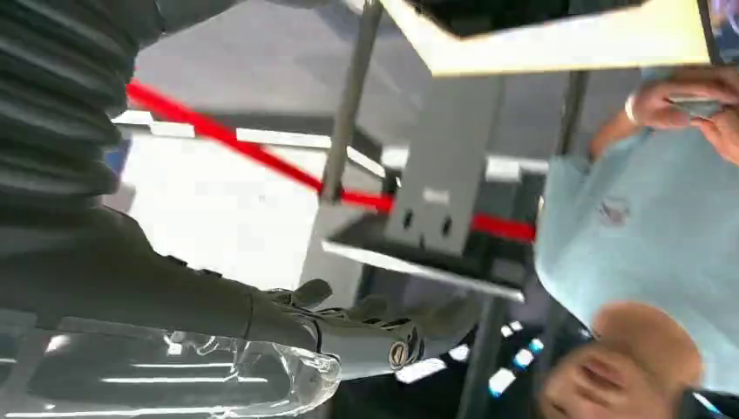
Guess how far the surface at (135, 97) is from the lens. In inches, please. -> Roughly 34.3 in from the viewpoint.
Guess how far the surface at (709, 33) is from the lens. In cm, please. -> Approximately 32.7 cm.
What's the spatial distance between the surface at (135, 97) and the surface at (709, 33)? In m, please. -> 1.009 m or so.
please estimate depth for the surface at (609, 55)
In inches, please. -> Its depth is about 15.8 in.
